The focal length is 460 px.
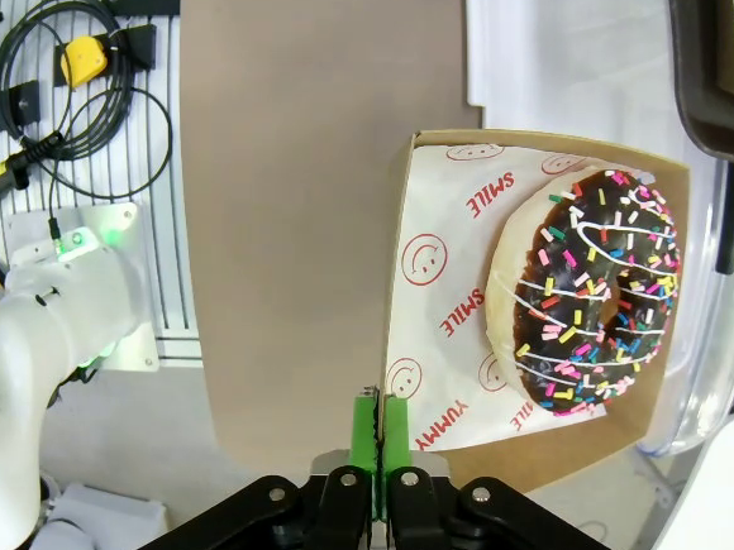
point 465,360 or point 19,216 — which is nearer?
point 465,360

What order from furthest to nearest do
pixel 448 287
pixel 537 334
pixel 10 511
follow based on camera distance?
pixel 10 511, pixel 448 287, pixel 537 334

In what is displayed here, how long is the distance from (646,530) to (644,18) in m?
2.012

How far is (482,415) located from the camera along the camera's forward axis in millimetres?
186

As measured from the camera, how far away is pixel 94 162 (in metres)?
0.475

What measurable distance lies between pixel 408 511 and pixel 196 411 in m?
1.271

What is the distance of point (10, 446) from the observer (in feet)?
0.898

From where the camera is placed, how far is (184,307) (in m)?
0.561

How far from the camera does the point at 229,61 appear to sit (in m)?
0.342

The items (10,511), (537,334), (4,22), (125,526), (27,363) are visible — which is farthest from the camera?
(125,526)

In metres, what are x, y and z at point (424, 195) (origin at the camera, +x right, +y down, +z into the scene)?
(0.019, -0.027, 0.152)

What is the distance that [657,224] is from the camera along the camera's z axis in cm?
12.9

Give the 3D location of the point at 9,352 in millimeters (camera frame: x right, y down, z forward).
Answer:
(-315, 65, 318)

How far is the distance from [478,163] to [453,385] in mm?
84

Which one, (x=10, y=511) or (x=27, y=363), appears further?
(x=27, y=363)

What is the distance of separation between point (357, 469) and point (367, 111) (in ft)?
1.021

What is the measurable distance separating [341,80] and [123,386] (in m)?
1.187

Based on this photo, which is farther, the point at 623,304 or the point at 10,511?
the point at 10,511

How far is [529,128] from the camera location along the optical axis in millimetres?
362

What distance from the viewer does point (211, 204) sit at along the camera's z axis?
37.9 centimetres

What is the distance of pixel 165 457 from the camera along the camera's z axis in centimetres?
125.8

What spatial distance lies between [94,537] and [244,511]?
1403 mm

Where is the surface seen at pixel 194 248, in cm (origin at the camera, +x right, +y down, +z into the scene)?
(-15.3, -2.5, 39.0)
